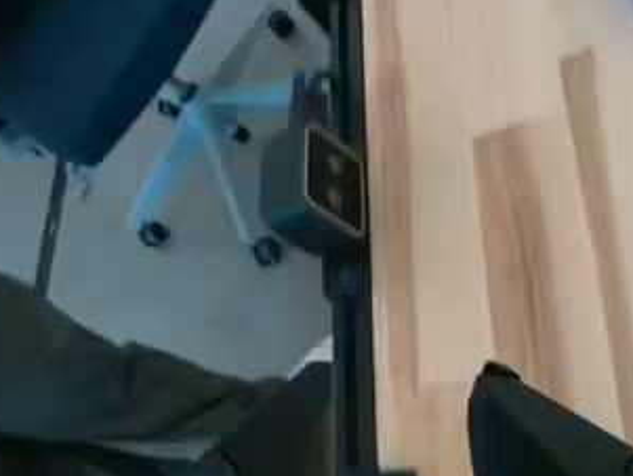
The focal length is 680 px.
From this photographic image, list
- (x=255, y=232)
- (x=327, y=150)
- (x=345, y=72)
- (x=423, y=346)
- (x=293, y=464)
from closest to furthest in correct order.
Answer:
(x=293, y=464) < (x=423, y=346) < (x=327, y=150) < (x=345, y=72) < (x=255, y=232)

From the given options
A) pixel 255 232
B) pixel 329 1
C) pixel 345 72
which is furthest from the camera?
pixel 255 232

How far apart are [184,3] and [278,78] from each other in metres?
0.570

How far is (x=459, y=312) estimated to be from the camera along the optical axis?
28.2cm

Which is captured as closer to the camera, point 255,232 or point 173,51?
point 173,51

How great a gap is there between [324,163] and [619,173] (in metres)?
0.121

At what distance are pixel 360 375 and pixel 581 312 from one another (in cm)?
9.7

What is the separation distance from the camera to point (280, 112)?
5.406 ft

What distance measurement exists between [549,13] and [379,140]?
9.7 centimetres

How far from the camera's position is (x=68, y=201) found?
2053mm

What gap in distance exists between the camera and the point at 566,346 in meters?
0.252

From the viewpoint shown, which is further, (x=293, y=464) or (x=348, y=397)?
(x=348, y=397)

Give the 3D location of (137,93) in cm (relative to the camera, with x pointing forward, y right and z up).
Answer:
(116.1, -29.6, 23.8)

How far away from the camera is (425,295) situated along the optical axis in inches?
11.57

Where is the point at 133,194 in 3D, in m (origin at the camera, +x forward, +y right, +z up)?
(1.882, -0.495, 0.115)

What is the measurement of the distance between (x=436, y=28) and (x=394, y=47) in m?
0.024

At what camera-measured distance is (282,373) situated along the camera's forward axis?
137.6 centimetres

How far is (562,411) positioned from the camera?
0.085 metres

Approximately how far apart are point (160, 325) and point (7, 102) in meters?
0.616

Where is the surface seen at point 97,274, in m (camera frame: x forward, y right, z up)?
(1.839, -0.581, -0.100)

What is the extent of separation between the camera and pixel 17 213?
7.171ft

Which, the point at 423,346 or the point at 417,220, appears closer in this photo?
the point at 423,346

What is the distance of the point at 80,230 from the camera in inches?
77.19
